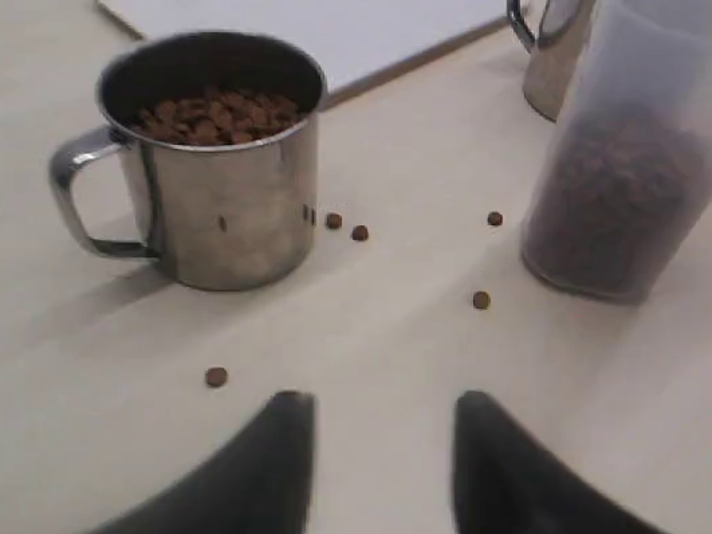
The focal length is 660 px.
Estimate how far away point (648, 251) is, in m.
0.26
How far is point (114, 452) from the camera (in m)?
0.23
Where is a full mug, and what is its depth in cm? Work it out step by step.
Location: (216, 154)
Endpoints: (59, 150), (317, 168)
Size in pixels = √((317 − 59)² + (168 − 150)²) = 259 px
Physical size ≈ 9.2 cm
Depth = focal length × physical size ÷ size in pixels = 660 × 9.2 ÷ 259 = 23.4 cm
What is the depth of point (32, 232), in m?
0.29
